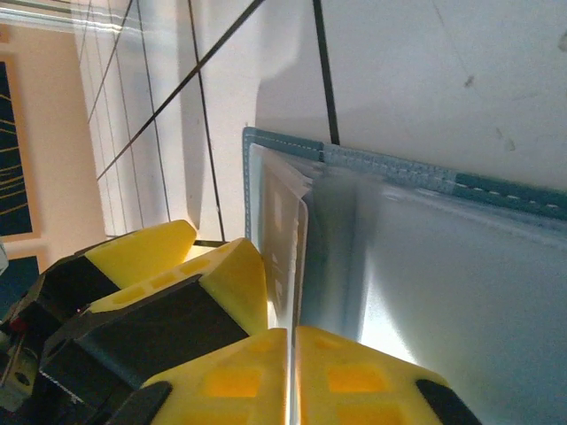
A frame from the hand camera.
[INFO] lens-to-pale card near (x=278, y=230) distance: 12.5 cm
[INFO] deeper object, the spot at (x=563, y=322) vs the spot at (x=331, y=187): The spot at (x=331, y=187)
[INFO] the spot at (x=247, y=336)/the spot at (x=545, y=14) farther from lens: The spot at (x=247, y=336)
[INFO] less depth (the spot at (x=211, y=328) vs the spot at (x=254, y=189)): The spot at (x=211, y=328)
[INFO] camera-to-spot at (x=34, y=364) distance: 13.0 cm
[INFO] point-to-point distance the spot at (x=563, y=322)–the pale card near (x=278, y=230): 8.2 cm
[INFO] distance between the spot at (x=34, y=364) and the spot at (x=211, y=328): 7.7 cm
